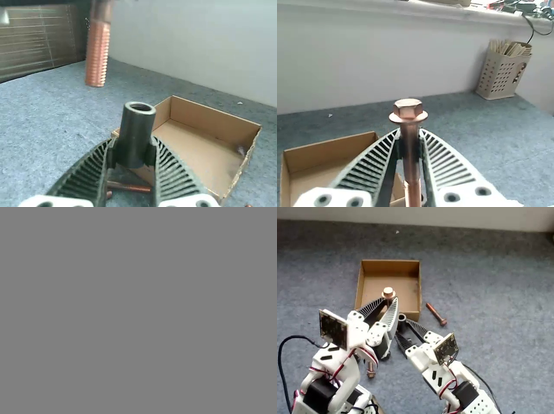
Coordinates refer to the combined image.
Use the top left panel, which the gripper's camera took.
- From this vantage point, how far off is the loose bolt near x=129, y=188?
[A] 24.5 cm [B] 17.3 cm [C] 34.8 cm [D] 49.2 cm
- [A] 24.5 cm
- Give an estimate of the distance between pixel x=60, y=99 and the loose bolt near x=129, y=188.
[A] 148.3 cm [B] 30.8 cm [C] 87.8 cm [D] 52.0 cm
- [B] 30.8 cm
- Is it pixel x=63, y=60 or pixel x=196, y=186 that's closer to the camera?
[A] pixel x=196, y=186 [B] pixel x=63, y=60
- [A] pixel x=196, y=186
- quick check: pixel x=149, y=45 or pixel x=60, y=99 closer to cam?
[A] pixel x=149, y=45 [B] pixel x=60, y=99
- [B] pixel x=60, y=99
- I want to know how far pixel x=63, y=60 is from pixel x=196, y=186.
[A] 172.7 cm [B] 109.9 cm [C] 69.9 cm [D] 44.5 cm
- [C] 69.9 cm
